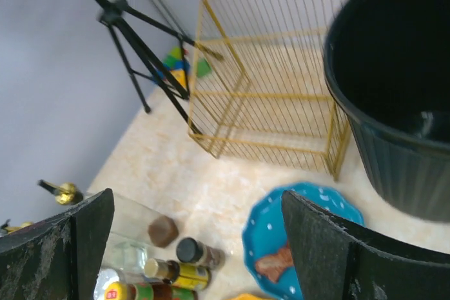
fingertip distance (the bottles at (x=170, y=267)) (cm) = 31.9
